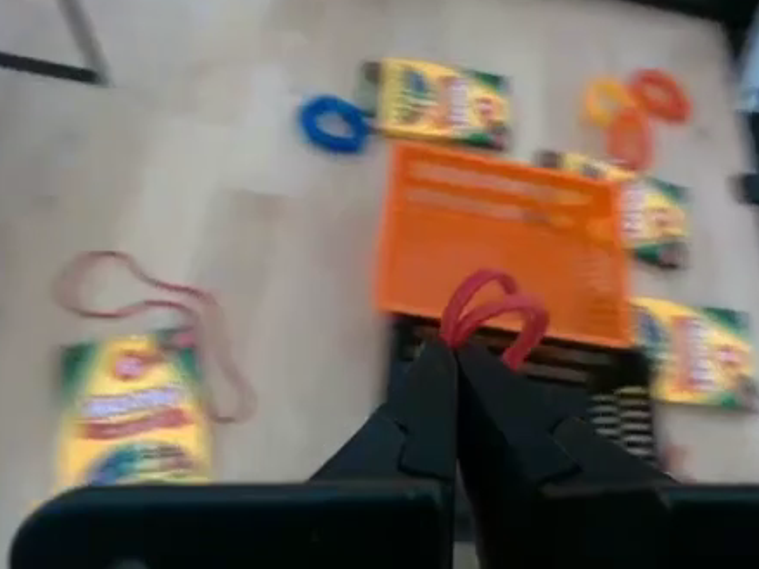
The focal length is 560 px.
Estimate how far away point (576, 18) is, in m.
0.522
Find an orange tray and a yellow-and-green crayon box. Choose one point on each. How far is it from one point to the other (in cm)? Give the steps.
Orange tray: at (483, 213), depth ≈ 39.8 cm
Yellow-and-green crayon box: at (694, 338), depth ≈ 38.0 cm
Gap across the image ≈ 16.6 cm
Depth gap = 39.8 − 38.0 = 1.8 cm
Distance = √(gap across the image² + depth gap²) = √(16.6² + 1.8²) = 16.7 cm
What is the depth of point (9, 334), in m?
0.321
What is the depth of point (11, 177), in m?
0.362
